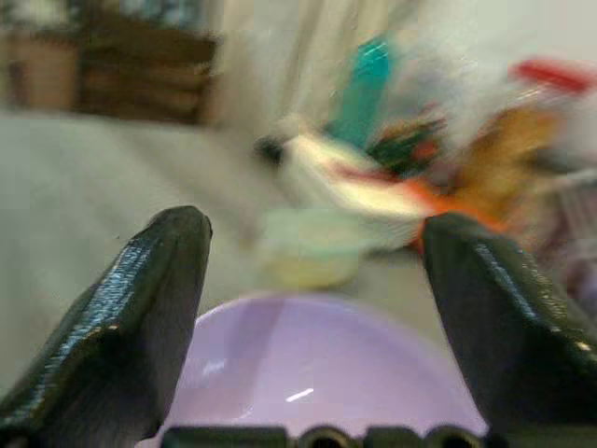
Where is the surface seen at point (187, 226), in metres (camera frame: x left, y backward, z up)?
(0.024, -0.081, -0.002)

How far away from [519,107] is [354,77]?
0.23 meters

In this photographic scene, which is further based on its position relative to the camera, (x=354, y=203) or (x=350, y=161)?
(x=350, y=161)

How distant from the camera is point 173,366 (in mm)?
72

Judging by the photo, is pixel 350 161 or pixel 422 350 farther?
pixel 350 161

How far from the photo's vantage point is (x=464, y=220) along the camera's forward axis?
8.7cm

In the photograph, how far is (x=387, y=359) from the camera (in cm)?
18.8

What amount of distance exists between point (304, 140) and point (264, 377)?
1.204 ft

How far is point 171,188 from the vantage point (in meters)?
0.40

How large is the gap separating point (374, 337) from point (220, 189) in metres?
0.29

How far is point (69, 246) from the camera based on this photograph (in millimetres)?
271

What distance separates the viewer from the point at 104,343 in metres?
0.06

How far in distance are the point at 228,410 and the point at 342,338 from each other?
0.07 meters

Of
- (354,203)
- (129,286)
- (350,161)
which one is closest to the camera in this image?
(129,286)

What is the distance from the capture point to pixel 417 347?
0.18m

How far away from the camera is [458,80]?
66.9cm

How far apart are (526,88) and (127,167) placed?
0.53 m

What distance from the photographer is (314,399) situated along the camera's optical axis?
0.19 meters

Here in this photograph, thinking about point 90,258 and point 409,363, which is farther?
point 90,258

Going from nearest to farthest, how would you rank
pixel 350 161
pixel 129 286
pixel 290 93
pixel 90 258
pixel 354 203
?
pixel 129 286 < pixel 90 258 < pixel 354 203 < pixel 350 161 < pixel 290 93

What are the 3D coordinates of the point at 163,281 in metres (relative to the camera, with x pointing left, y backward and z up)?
(0.023, -0.065, -0.011)

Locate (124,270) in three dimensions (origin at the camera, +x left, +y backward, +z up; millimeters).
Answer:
(30, -64, -9)

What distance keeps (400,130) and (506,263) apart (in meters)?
0.55
